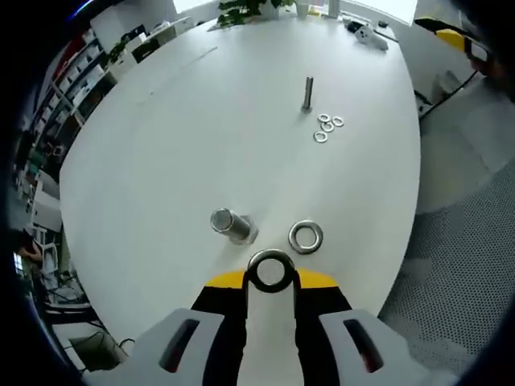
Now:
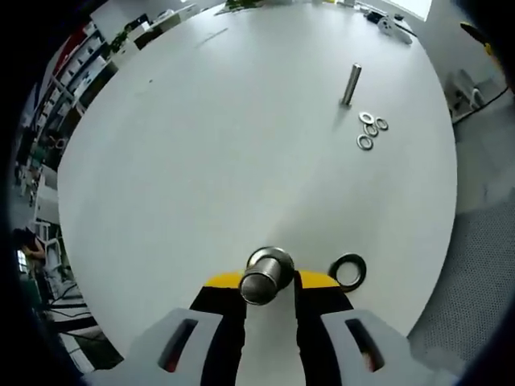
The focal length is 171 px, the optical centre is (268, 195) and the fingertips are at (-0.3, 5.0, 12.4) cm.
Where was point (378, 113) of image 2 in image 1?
[335, 114]
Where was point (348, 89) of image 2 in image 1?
[306, 96]
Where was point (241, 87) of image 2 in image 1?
[227, 99]
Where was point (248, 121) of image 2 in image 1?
[231, 126]
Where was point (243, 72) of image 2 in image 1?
[229, 86]
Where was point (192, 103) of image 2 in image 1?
[187, 112]
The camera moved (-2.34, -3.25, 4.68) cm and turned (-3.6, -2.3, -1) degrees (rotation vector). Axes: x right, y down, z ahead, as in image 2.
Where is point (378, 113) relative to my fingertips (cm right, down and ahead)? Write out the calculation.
Same point in image 1: (335, 114)
Lens distortion: too large to triangulate
Depth by eye ≈ 16.2 cm
Right of the camera ≈ 13.8 cm
Down from the camera ≈ -10.3 cm
From the fingertips = (right, down, depth) - fingertips = (13.8, -10.3, 16.2) - (-0.3, 5.0, 12.4) = (14.1, -15.3, 3.8) cm
Between the fingers? no
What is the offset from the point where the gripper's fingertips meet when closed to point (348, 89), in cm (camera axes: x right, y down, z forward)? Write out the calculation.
Same point in image 1: (306, 96)
Lens distortion: too large to triangulate
Depth by eye ≈ 14.2 cm
Right of the camera ≈ 8.5 cm
Down from the camera ≈ -11.4 cm
From the fingertips = (right, down, depth) - fingertips = (8.5, -11.4, 14.2) - (-0.3, 5.0, 12.4) = (8.8, -16.4, 1.8) cm
Between the fingers? no
